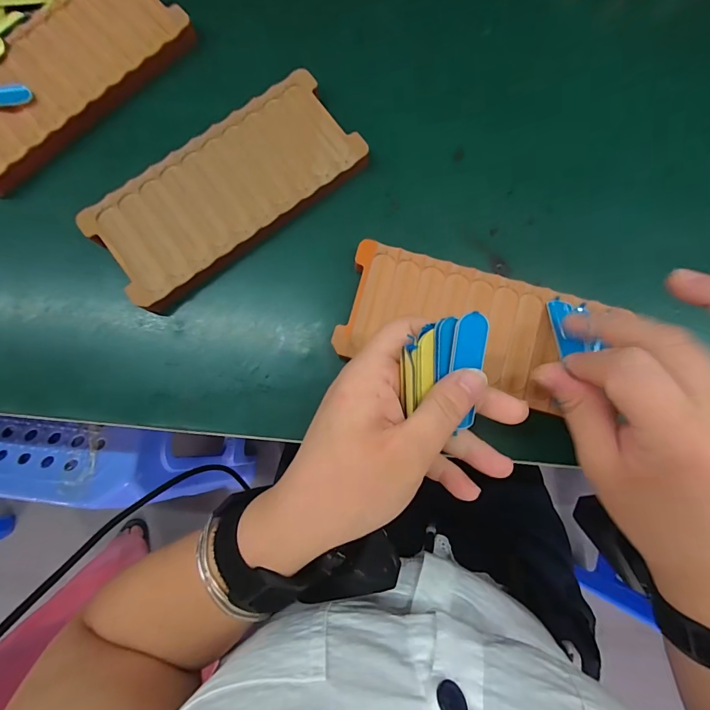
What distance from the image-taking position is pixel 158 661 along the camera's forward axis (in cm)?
21.2

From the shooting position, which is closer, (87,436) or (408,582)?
(408,582)

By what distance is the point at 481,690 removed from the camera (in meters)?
0.173

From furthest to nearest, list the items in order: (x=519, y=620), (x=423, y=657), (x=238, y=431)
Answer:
(x=519, y=620) → (x=238, y=431) → (x=423, y=657)

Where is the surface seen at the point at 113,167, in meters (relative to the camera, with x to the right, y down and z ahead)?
(-0.170, -0.133, 0.272)

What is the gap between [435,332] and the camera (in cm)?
18.4

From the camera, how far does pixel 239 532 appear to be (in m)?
0.191

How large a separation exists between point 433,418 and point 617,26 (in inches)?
14.17

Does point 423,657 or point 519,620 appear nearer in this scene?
point 423,657

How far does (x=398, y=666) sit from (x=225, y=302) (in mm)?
220

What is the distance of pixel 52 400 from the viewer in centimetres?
24.5

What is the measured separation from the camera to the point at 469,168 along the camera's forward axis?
0.263 meters

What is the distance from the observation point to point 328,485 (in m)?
0.169

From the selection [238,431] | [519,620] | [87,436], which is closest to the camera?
[238,431]

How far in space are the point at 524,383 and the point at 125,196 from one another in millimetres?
275

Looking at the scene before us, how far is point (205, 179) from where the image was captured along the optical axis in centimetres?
24.6

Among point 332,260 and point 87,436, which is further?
point 87,436

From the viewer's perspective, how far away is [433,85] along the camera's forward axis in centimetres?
25.9

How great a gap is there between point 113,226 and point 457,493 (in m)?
0.259

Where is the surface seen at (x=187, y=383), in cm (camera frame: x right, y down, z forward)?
(-10.7, 1.8, 24.7)

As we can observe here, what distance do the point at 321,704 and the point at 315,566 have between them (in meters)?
0.058

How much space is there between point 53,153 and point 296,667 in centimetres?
33.3

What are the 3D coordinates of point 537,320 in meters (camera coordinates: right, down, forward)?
(0.113, -0.021, 0.238)
